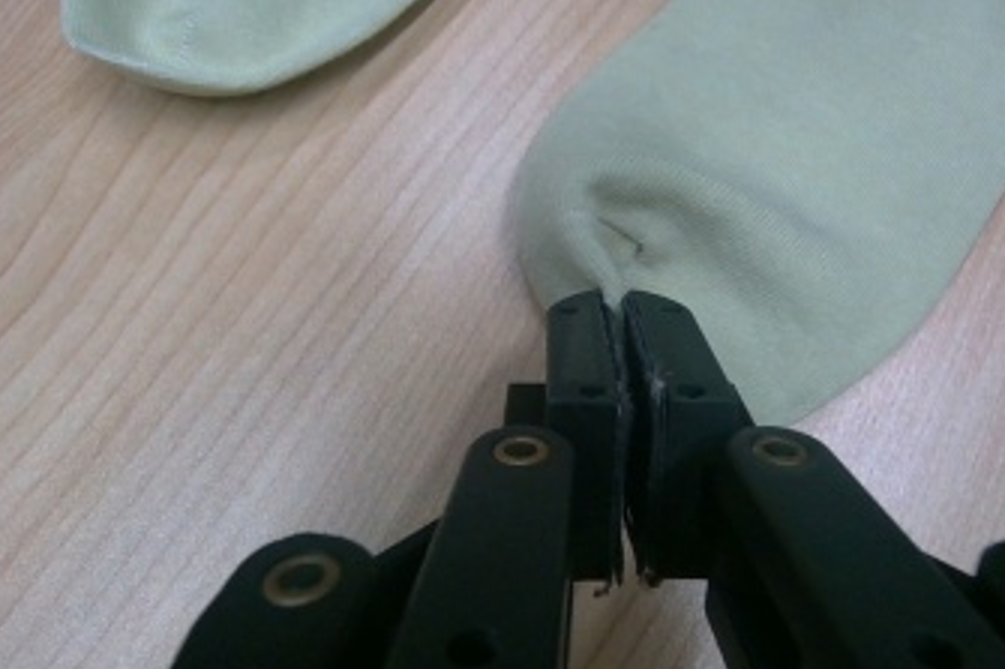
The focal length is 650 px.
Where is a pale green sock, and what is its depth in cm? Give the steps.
Pixel: (214, 31)
Edges: (64, 31), (376, 31)
Apparent span = 376 - 64 = 312 px
Actual span: about 6.2 cm
Depth = focal length * actual span / apparent span = 650 * 6.2 / 312 = 12.9 cm
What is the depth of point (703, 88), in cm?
13.3
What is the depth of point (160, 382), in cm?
11.4
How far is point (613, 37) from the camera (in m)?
0.14
